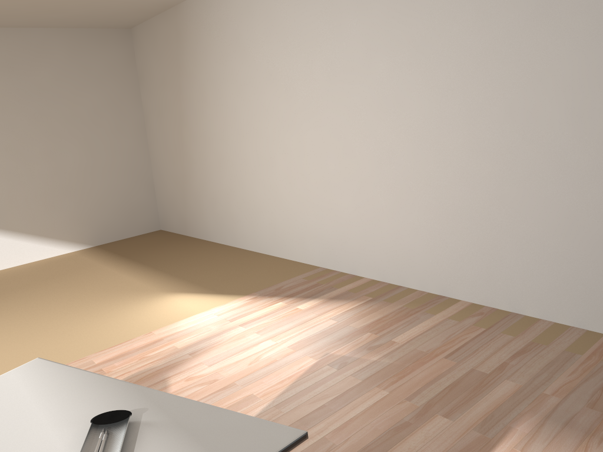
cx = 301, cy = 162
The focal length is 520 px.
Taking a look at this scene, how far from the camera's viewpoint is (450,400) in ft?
7.47

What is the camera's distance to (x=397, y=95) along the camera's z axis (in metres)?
3.50

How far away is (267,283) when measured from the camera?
4.16 metres

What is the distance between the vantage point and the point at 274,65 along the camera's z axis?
447 centimetres

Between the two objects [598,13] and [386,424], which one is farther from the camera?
[598,13]

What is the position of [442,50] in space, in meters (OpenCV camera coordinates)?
(0.87, -0.68, 3.18)

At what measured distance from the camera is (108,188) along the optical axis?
6430mm

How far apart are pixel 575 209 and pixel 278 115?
2541 mm

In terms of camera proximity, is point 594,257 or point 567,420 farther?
point 594,257

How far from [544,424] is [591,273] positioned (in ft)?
3.19

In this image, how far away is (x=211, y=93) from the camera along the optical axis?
535cm

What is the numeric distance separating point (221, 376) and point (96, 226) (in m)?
4.18

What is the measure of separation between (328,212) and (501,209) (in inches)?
60.1

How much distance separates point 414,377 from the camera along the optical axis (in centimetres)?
250

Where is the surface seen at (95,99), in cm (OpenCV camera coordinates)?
(-252, -77, 633)

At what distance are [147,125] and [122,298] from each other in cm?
299

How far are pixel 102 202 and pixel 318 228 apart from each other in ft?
10.8

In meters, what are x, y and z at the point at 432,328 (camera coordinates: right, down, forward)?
(0.76, 0.97, 3.00)

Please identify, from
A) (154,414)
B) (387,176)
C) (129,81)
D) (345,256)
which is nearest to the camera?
(154,414)

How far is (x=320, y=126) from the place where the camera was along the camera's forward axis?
4.15 metres

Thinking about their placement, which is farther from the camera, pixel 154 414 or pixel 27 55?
pixel 27 55

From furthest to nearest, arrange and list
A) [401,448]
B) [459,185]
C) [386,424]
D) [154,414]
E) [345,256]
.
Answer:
[345,256] → [459,185] → [386,424] → [401,448] → [154,414]

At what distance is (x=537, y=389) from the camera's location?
89.8 inches
